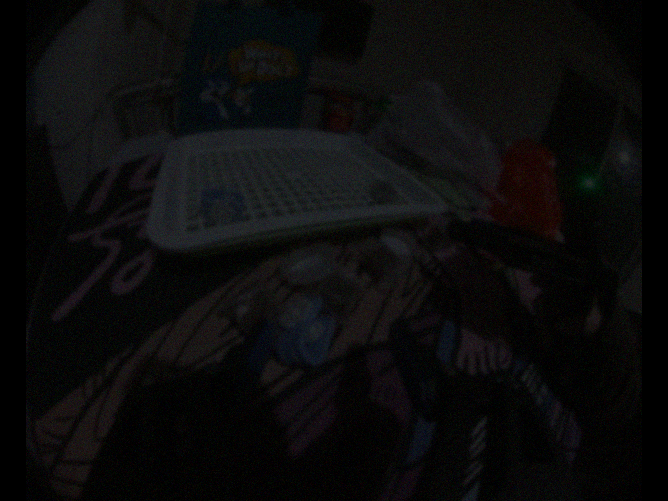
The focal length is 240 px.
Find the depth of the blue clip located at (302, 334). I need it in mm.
~117mm.
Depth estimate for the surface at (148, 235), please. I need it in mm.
~127mm.
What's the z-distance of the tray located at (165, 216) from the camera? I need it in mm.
~147mm.
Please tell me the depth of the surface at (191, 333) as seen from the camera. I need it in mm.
~126mm.
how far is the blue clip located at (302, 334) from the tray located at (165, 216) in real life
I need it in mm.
~137mm.
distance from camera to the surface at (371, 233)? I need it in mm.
~246mm.
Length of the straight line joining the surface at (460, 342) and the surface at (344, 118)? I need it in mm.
~555mm.
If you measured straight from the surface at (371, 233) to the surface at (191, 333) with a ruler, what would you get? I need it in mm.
~192mm.
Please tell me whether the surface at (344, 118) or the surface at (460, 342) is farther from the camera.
The surface at (344, 118).
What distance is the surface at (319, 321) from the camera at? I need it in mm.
~138mm.
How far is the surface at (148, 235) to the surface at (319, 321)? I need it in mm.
~131mm.
